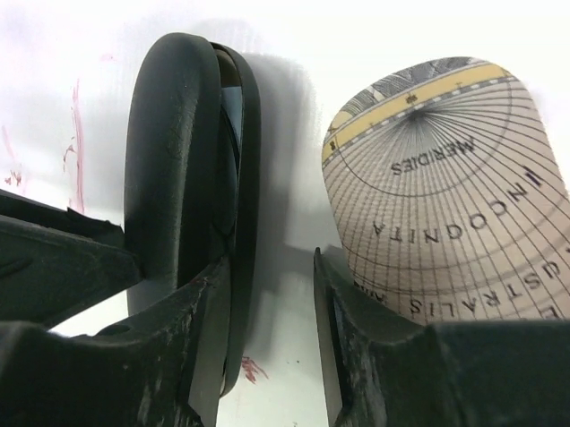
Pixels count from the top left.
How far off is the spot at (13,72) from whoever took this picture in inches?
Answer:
9.4 inches
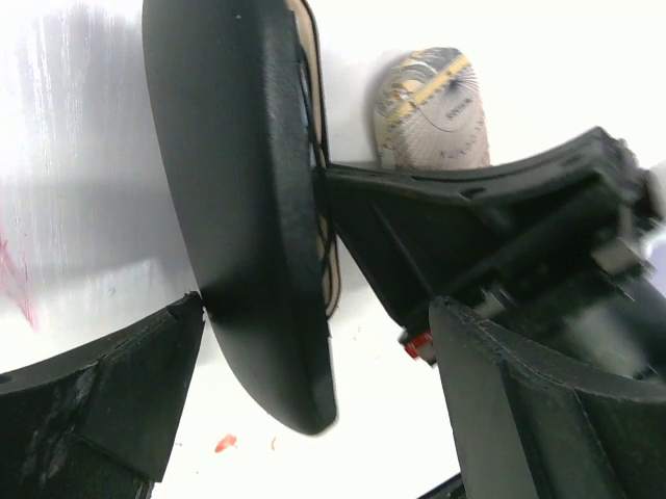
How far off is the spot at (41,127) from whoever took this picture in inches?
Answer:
5.2 inches
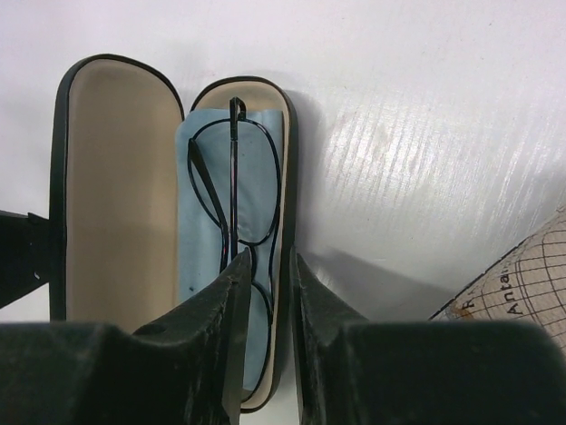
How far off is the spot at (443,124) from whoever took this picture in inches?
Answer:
5.4 inches
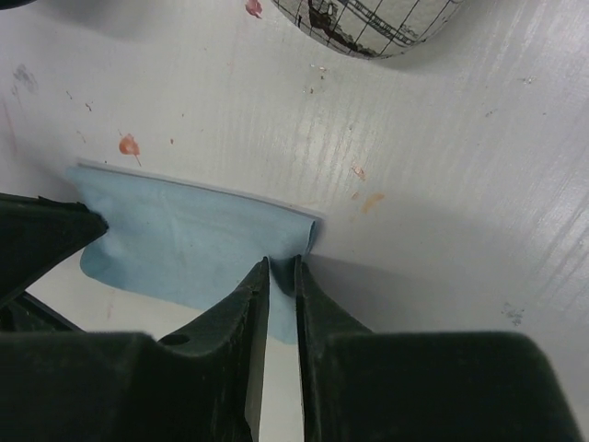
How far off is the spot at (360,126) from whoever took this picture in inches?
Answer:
4.7 inches
